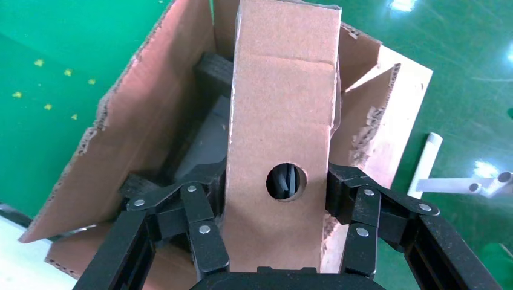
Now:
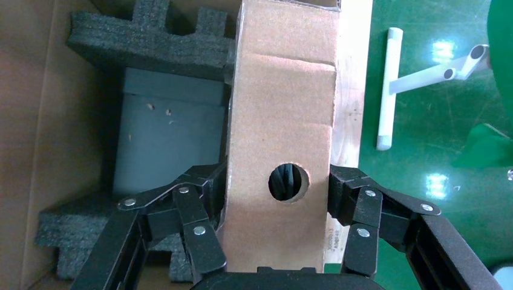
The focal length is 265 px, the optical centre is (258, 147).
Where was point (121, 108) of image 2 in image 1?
[203, 121]
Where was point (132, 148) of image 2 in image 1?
[199, 152]
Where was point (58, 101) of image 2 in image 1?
[172, 102]
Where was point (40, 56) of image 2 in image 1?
[179, 72]
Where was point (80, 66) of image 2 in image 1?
[192, 84]
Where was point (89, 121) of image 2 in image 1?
[179, 122]
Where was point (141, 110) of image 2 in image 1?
[216, 129]
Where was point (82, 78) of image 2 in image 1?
[189, 92]
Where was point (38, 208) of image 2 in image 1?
[131, 167]
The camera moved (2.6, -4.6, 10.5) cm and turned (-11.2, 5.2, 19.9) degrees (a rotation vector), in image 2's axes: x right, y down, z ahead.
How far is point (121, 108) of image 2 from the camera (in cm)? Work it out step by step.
Match in image 1: (203, 121)
Lens distortion: small
Corrected for the turn = (203, 121) rotated by (11.2, -5.2, -19.9) degrees = (160, 93)
Shift in x = 160 - 121 = 39 px
Pixels from centre = 160 - 258 = -98 px
Depth = (focal length · move right - pixels from centre · move ahead) / shift = (265 · 2.6 - (-98) · 10.5) / 39 = (689 - (-1029)) / 39 = 1718 / 39 = 44.1 cm
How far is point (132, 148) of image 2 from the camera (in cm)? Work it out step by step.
Match in image 1: (199, 152)
Lens distortion: small
Corrected for the turn = (199, 152) rotated by (11.2, -5.2, -19.9) degrees = (169, 125)
Shift in x = 169 - 132 = 37 px
Pixels from centre = 169 - 258 = -89 px
Depth = (focal length · move right - pixels from centre · move ahead) / shift = (265 · 2.6 - (-89) · 10.5) / 37 = (689 - (-934.5)) / 37 = 1623.5 / 37 = 43.9 cm
